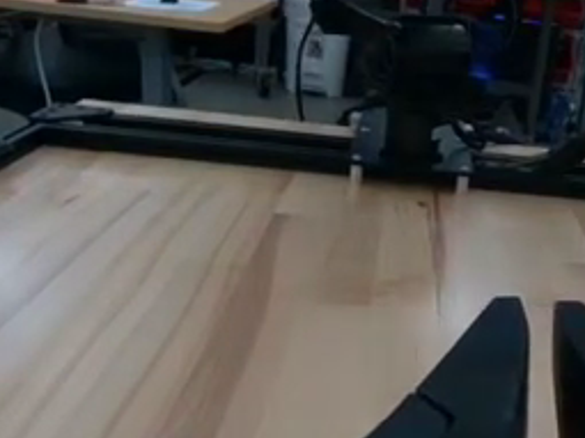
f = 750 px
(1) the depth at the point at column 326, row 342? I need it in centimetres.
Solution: 46.9 cm
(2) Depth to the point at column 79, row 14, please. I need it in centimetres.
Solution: 196.2 cm
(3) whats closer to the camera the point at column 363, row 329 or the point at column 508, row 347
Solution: the point at column 508, row 347
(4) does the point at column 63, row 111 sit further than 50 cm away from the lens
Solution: yes
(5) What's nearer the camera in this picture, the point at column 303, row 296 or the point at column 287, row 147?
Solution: the point at column 303, row 296
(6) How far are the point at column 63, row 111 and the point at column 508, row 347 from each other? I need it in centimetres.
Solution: 81.3 cm
